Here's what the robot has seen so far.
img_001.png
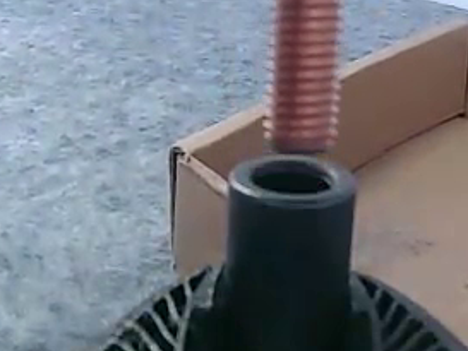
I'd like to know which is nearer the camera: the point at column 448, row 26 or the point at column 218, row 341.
The point at column 218, row 341.
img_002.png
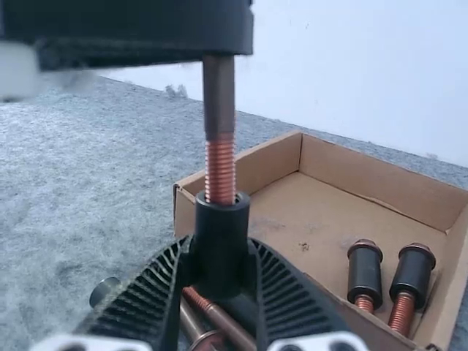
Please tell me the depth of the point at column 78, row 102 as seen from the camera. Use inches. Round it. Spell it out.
Eighteen inches.
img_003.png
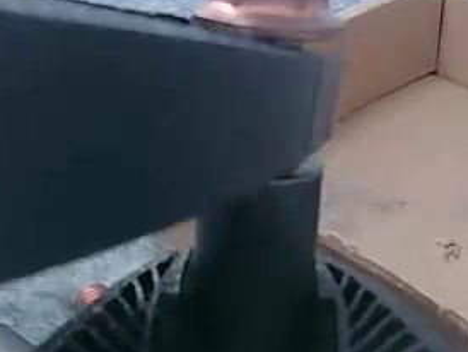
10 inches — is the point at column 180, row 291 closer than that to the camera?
Yes.
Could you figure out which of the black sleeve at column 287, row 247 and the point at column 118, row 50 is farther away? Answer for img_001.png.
The point at column 118, row 50.
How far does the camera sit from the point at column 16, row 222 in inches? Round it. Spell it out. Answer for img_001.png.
Ten inches.
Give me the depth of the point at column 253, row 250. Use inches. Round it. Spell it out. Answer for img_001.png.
Four inches.
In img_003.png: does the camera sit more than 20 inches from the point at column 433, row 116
No.
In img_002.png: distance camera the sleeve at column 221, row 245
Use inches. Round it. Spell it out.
Four inches.
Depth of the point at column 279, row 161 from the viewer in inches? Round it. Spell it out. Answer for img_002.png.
Twelve inches.
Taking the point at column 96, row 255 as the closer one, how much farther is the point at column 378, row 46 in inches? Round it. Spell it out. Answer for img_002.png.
Six inches.
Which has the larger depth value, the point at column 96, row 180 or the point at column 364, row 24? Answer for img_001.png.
The point at column 364, row 24.
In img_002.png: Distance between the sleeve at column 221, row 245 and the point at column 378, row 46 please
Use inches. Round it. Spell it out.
Fourteen inches.
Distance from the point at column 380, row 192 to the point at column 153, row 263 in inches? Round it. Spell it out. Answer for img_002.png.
Nine inches.
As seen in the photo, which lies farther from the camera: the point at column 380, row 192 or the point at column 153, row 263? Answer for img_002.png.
The point at column 380, row 192.
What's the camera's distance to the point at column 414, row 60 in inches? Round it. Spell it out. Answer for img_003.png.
Twelve inches.
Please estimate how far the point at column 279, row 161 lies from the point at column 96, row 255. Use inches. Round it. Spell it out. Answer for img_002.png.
Six inches.
